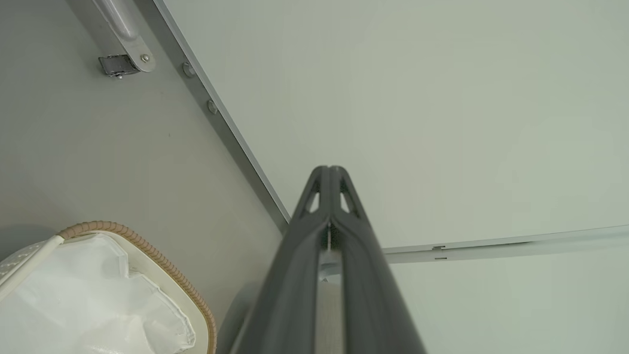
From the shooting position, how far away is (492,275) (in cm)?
84.6

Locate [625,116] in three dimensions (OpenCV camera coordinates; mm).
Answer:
(570, -108, 487)

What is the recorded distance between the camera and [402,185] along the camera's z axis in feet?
2.395

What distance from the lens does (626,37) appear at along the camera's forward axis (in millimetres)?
409

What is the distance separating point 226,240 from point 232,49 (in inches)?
17.74

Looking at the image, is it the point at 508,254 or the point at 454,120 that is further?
the point at 508,254

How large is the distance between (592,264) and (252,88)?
97.1 cm

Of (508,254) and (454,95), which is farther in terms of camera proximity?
(508,254)

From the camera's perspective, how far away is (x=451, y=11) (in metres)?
0.456

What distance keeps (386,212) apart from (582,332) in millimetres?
818

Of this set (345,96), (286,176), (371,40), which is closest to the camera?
(371,40)

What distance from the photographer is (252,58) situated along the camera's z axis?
59.0 cm

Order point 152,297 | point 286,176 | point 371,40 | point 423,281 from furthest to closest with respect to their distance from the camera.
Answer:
point 423,281
point 286,176
point 371,40
point 152,297

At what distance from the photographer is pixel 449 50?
0.497 m

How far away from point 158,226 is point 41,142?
0.234 metres

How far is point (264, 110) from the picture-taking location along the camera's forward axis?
2.183ft

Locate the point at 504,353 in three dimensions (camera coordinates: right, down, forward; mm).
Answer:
(734, 682, 1110)

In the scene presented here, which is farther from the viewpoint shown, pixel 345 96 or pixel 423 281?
pixel 423 281

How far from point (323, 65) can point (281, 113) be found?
15.3 cm

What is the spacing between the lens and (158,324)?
0.458m

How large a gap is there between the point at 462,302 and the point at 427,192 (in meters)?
0.486

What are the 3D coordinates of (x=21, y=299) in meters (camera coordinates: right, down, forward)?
(-0.329, 0.138, 0.324)

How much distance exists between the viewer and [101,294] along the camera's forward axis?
1.330 ft
